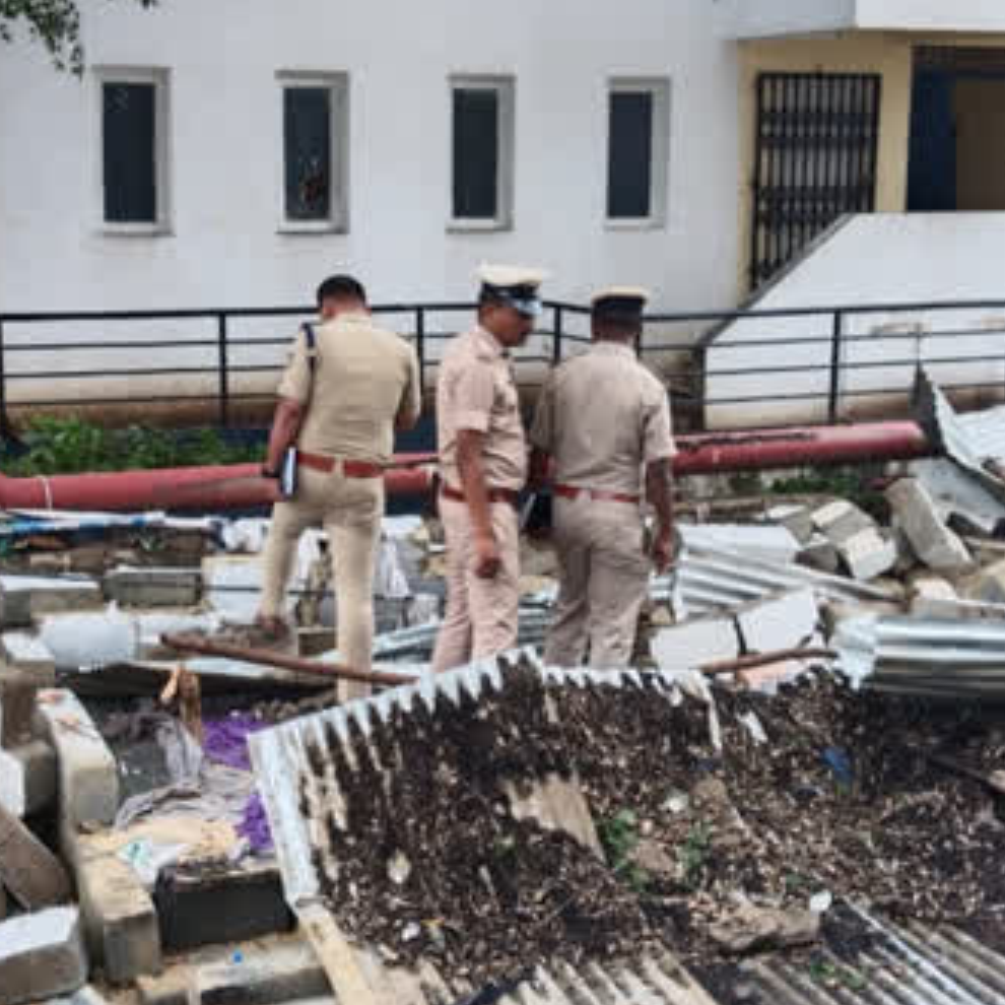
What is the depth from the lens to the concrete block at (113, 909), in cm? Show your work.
Edges: (104, 851), (133, 982)
Physical size across the view ≈ 40.5 cm
Size in the image = √((133 - 104)² + (982 - 851)²) = 134 px
Focal length ≈ 1870 px
Depth = focal length · physical size / size in the image = 1870 · 40.5 / 134 = 565.2 cm
